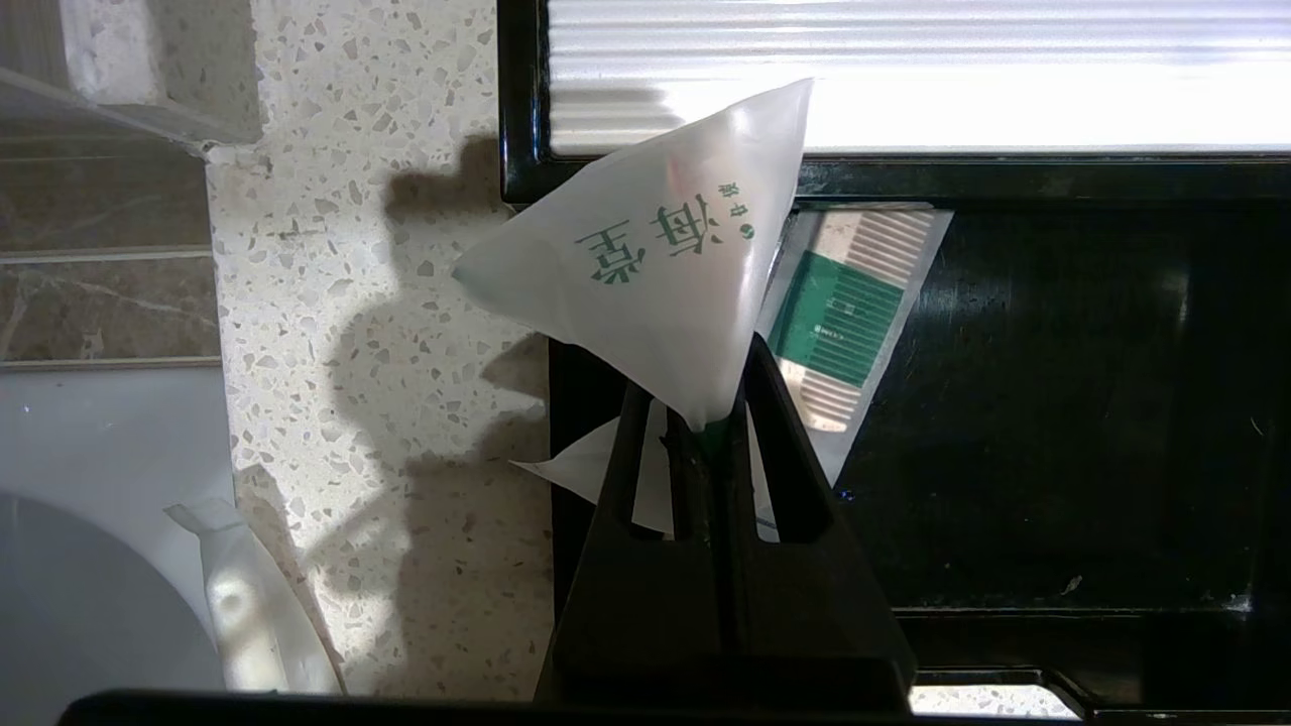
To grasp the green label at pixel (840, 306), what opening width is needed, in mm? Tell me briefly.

The green label at pixel (840, 306) has a width of 28 millimeters.

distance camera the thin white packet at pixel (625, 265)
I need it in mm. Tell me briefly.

The thin white packet at pixel (625, 265) has a depth from the camera of 99 millimeters.

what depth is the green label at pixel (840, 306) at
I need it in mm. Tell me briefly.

The estimated depth of the green label at pixel (840, 306) from the camera is 174 millimeters.

